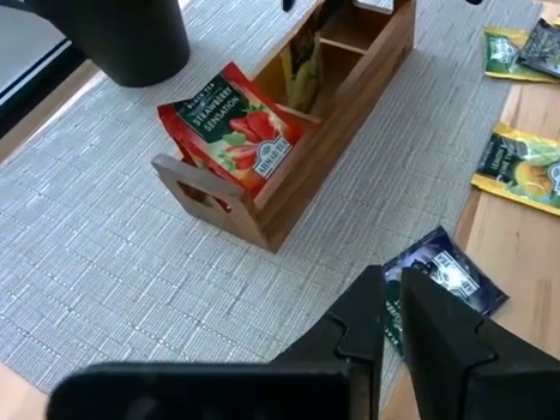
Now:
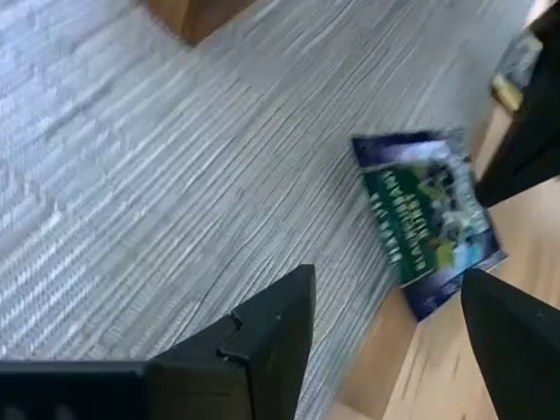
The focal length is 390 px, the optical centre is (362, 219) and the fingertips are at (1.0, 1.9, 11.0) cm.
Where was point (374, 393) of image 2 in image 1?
[405, 415]
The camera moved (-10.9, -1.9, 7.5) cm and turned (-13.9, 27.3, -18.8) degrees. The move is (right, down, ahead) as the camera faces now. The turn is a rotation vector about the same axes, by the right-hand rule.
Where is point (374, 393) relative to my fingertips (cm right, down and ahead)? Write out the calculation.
In image 1: (405, 415)
Lens distortion: small
With the camera's turn undone = (405, 415) rotated by (13.9, -27.3, 18.8) degrees = (166, 293)
Shift in x = 166 - 374 = -208 px
Pixels from centre = 166 - 362 = -196 px
Depth = (focal length * move right - pixels from centre * move ahead) / shift = (390 * (-10.9) - (-196) * 7.5) / (-208) = (-4251 - (-1470)) / (-208) = -2781 / (-208) = 13.4 cm
Right of the camera = (x - centre x) * depth / focal length = (374 - 362) * 13.4 / 390 = 0.4 cm
Down from the camera = (y - centre y) * depth / focal length = (393 - 219) * 13.4 / 390 = 6.0 cm
From the fingertips = (right, down, depth) - fingertips = (0.4, 6.0, 13.4) - (1.0, 1.9, 11.0) = (-0.6, 4.1, 2.4) cm
Between the fingers? no
